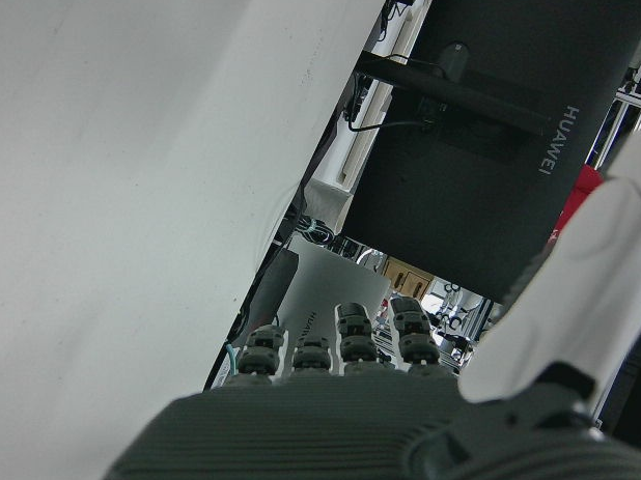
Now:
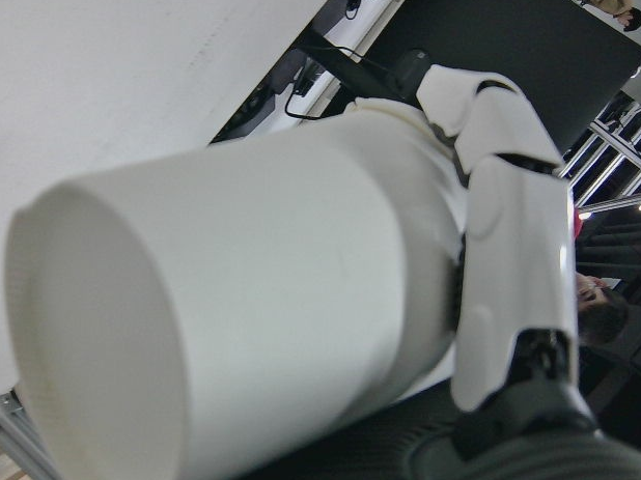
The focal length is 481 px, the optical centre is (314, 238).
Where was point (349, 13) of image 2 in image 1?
[380, 36]
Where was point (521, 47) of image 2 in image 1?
[548, 12]
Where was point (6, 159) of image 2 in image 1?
[202, 176]
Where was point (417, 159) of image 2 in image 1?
out of view
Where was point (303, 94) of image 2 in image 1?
[353, 118]
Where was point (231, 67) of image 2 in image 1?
[325, 83]
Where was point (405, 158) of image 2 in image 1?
out of view
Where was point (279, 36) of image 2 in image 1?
[352, 51]
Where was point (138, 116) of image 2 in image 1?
[272, 133]
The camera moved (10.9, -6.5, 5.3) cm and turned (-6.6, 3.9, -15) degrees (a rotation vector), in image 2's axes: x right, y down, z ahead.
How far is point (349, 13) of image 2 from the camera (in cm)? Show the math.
In image 1: (380, 36)
Lens distortion: small
Without the rotation = (380, 36) rotated by (6.6, -3.9, 15) degrees = (409, -8)
Parallax in x = 409 - 349 = 60 px
Pixels from centre = 409 - 314 = 95 px
Depth = (focal length * move right - pixels from centre * move ahead) / parallax = (481 * 10.9 - 95 * 5.3) / 60 = (5242.9 - 503.5) / 60 = 4739.4 / 60 = 79.0 cm
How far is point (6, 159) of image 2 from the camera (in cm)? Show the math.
In image 1: (202, 176)
Lens distortion: small
Without the rotation = (202, 176) rotated by (6.6, -3.9, 15) degrees = (192, 85)
Parallax in x = 192 - 6 = 186 px
Pixels from centre = 192 - 314 = -122 px
Depth = (focal length * move right - pixels from centre * move ahead) / parallax = (481 * 10.9 - (-122) * 5.3) / 186 = (5242.9 - (-646.6)) / 186 = 5889.5 / 186 = 31.7 cm
